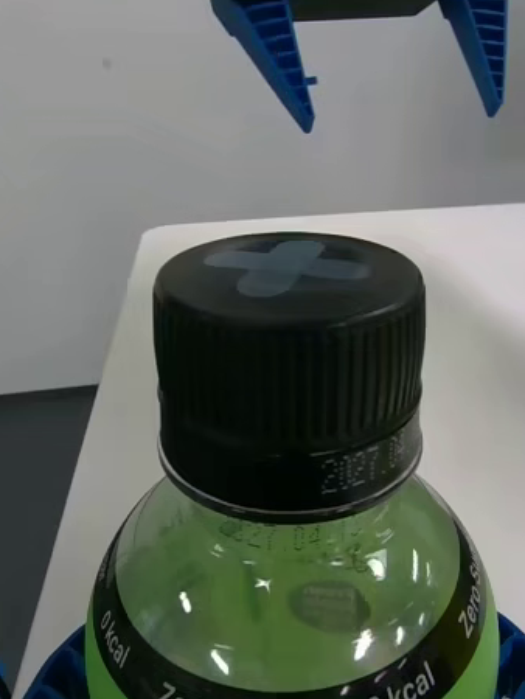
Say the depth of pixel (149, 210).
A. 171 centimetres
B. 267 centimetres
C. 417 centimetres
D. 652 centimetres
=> A.
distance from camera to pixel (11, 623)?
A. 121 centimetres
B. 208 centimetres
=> A.
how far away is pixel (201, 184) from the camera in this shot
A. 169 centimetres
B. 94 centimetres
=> A.
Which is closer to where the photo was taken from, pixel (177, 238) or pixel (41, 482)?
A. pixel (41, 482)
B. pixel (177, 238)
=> B.
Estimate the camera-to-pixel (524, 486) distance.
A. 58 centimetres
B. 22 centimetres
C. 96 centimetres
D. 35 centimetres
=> D.
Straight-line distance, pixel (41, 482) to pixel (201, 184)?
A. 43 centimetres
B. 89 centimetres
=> B.
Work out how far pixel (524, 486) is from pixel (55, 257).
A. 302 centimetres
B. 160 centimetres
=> B.
